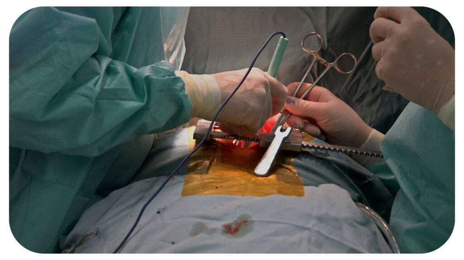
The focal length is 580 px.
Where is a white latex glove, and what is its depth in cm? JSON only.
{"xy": [240, 104], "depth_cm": 115.0}
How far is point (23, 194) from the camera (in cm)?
103.2
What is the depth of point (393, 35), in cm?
96.9
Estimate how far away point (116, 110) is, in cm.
98.7
